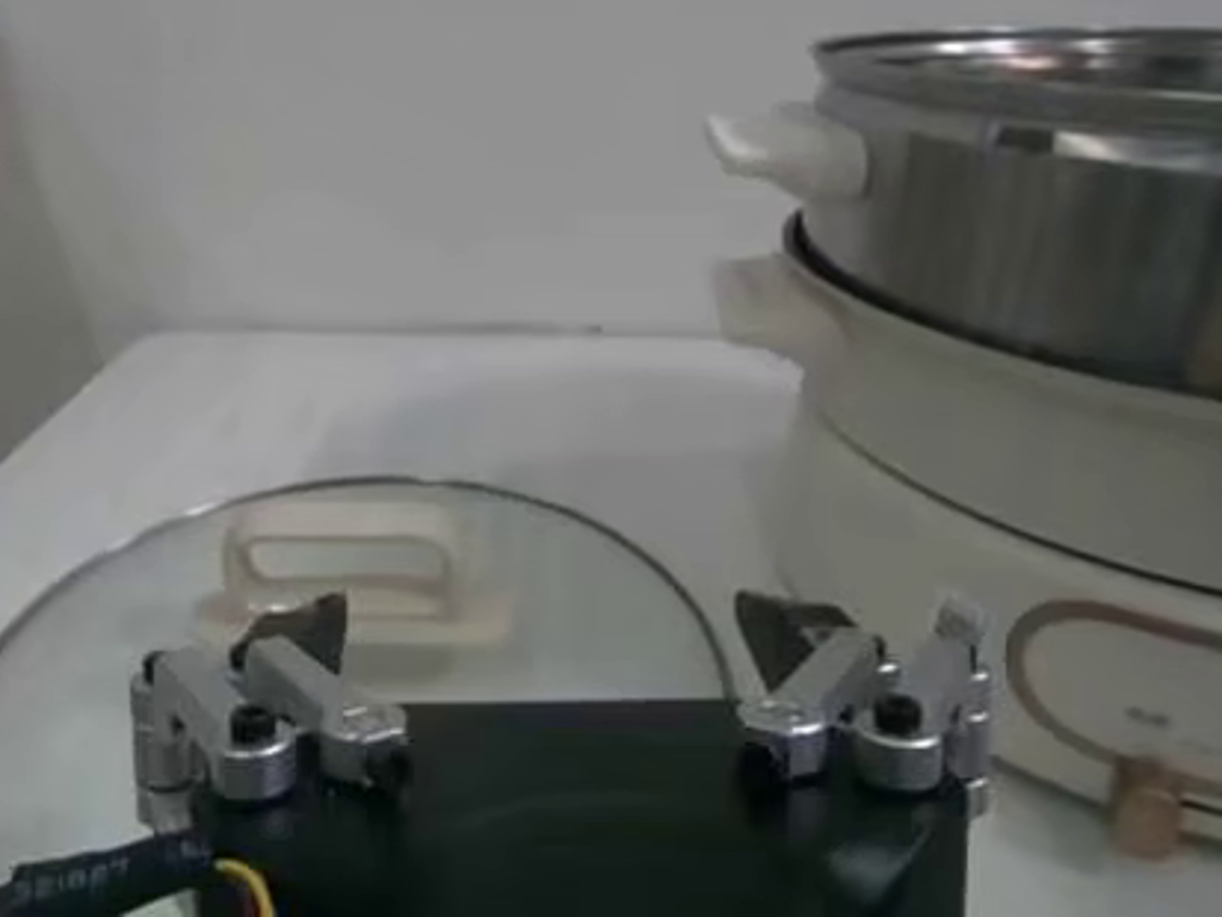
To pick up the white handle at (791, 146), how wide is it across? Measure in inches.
Around 2 inches across.
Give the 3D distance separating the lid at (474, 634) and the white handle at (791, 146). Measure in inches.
Just about 8 inches.
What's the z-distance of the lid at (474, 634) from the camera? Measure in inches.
Maybe 14 inches.
